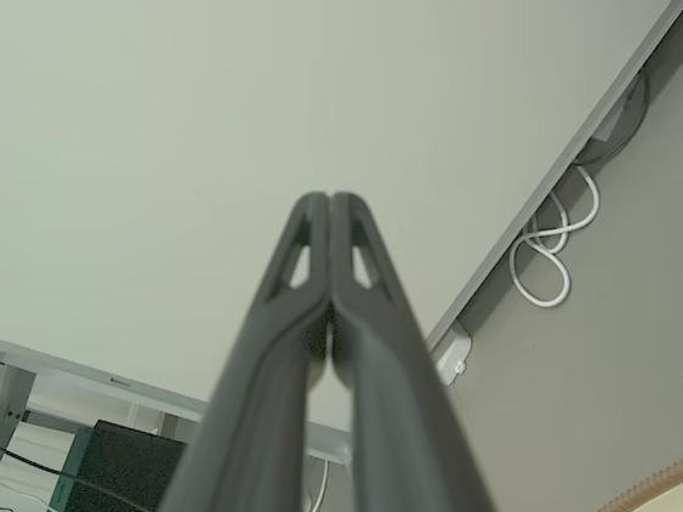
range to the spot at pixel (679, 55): 75.0 centimetres
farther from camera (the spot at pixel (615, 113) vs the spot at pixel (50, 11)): the spot at pixel (615, 113)
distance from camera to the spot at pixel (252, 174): 78.7 centimetres
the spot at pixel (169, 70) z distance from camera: 69.6 centimetres
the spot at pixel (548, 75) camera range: 72.7 centimetres
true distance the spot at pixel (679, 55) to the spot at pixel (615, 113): 10.7 centimetres
